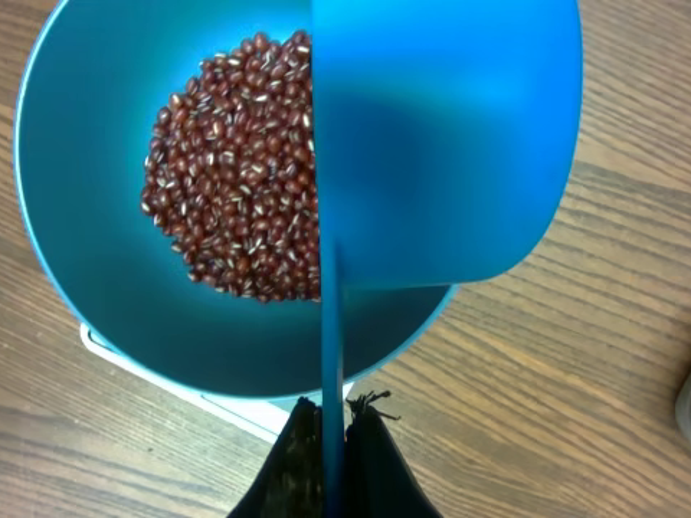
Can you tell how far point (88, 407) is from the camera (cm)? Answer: 29.1 centimeters
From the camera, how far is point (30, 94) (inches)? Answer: 6.4 inches
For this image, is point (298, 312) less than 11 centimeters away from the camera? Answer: no
